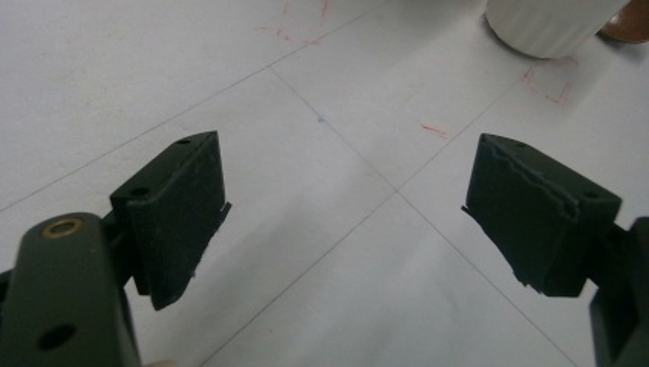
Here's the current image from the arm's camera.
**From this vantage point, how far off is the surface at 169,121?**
15.1 centimetres

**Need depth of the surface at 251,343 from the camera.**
11.5 centimetres

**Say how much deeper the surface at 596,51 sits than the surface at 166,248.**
13.8 centimetres

